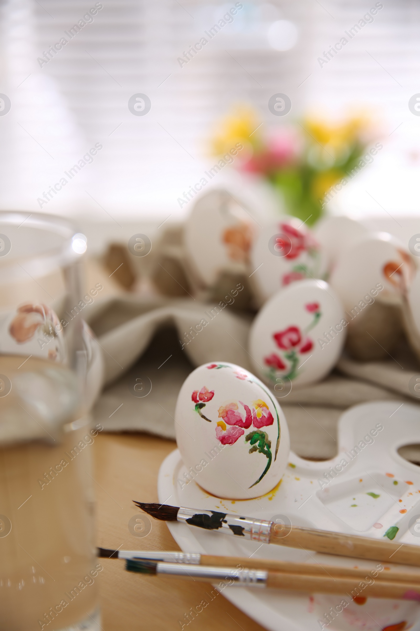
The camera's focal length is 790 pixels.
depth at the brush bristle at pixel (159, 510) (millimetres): 284
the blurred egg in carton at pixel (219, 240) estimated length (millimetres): 59
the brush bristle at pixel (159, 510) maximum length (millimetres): 16
